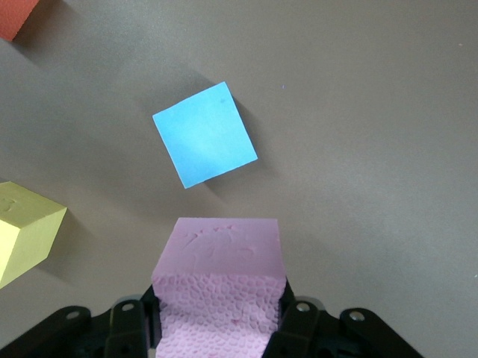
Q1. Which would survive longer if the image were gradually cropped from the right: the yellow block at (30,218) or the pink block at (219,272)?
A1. the yellow block

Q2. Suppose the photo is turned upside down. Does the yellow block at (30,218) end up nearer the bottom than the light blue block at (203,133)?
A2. no

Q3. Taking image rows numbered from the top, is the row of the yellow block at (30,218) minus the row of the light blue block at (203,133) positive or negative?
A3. positive

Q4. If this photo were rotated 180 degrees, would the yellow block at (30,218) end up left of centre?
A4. no

